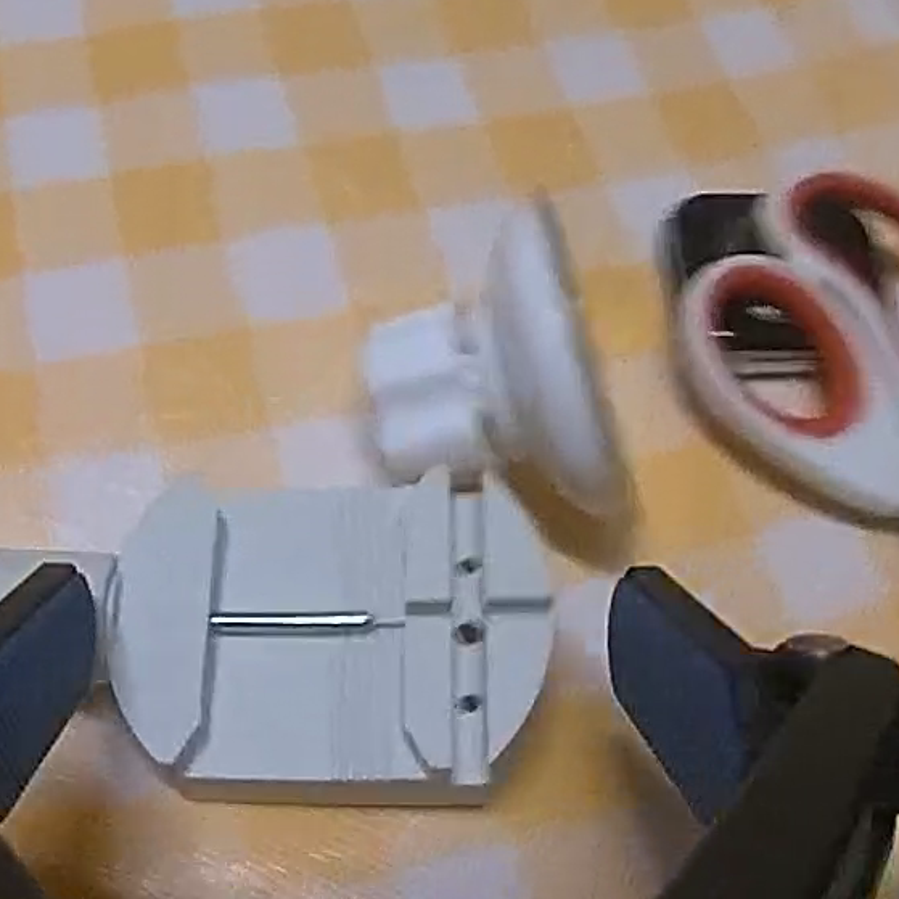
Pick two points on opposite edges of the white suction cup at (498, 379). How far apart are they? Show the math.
True size ≈ 3.7 cm
Endpoints: (369, 415), (594, 353)
Size in the image = √((594 − 369)² + (415 − 353)²) = 233 px
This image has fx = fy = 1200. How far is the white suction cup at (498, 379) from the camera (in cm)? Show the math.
Depth = focal length × true size ÷ size in the image = 1200 × 3.7 ÷ 233 = 19.1 cm
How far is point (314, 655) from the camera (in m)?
0.15
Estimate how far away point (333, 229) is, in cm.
23.6
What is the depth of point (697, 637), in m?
0.11
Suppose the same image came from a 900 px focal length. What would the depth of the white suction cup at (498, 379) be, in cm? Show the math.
Depth = focal length × true size ÷ size in the image = 900 × 3.7 ÷ 233 = 14.3 cm
